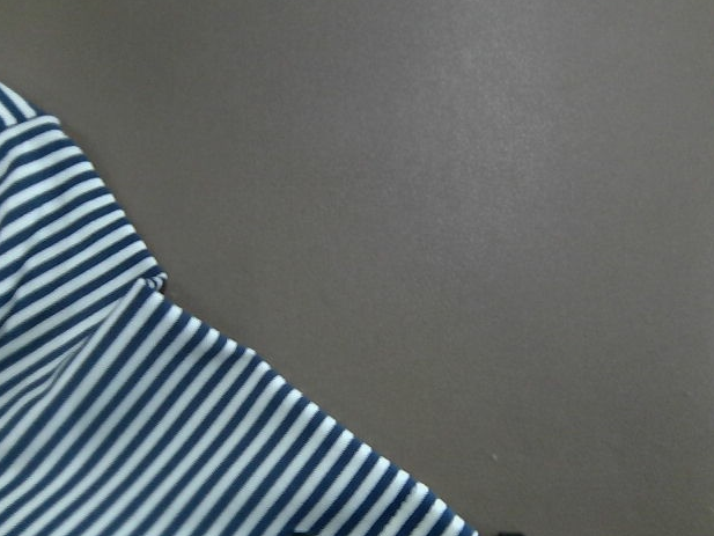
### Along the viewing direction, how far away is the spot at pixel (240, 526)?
~14.8 cm

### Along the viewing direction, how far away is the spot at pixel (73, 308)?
~15.9 cm

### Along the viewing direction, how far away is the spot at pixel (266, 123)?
~17.7 cm

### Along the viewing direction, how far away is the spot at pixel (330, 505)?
~15.0 cm

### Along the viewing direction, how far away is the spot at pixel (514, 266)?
~16.7 cm

